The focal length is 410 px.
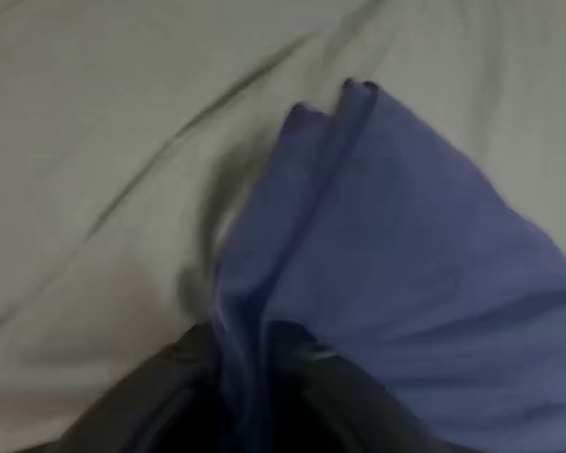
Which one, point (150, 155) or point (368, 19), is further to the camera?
point (368, 19)

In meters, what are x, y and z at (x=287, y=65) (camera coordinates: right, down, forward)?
(0.002, -0.056, 0.136)

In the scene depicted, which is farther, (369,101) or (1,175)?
(369,101)

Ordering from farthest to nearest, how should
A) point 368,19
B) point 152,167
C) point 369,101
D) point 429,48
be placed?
point 429,48 > point 368,19 > point 369,101 > point 152,167

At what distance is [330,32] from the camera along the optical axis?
0.152 metres

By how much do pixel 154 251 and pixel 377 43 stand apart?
13.4cm

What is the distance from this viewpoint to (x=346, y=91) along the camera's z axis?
0.484ft

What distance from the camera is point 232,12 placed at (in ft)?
0.427

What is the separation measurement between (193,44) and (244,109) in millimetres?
27

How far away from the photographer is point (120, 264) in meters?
0.096

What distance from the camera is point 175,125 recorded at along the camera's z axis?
0.363 ft

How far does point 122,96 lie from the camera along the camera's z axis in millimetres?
104

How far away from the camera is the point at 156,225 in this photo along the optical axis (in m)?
0.103

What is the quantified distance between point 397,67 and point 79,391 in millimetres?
173

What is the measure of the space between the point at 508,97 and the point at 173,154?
218 millimetres

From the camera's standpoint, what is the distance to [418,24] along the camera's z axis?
192 mm

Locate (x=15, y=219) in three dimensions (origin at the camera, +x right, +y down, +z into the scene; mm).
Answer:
(-64, 0, 85)

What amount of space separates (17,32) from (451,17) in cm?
22.9

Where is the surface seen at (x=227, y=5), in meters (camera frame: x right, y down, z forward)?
(-0.019, -0.077, 0.130)

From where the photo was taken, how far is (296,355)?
0.289 feet

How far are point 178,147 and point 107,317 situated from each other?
49 mm

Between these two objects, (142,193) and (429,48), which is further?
(429,48)

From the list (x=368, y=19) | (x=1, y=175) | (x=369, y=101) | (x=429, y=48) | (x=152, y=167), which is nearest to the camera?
(x=1, y=175)
